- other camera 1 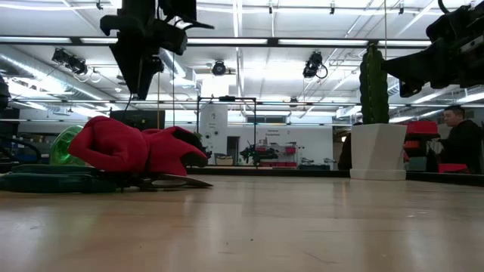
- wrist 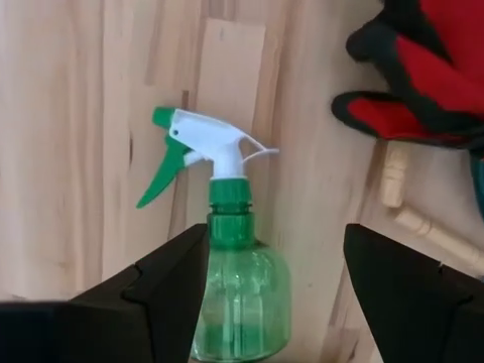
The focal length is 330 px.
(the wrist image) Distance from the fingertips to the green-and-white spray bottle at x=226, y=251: 11.2 centimetres.
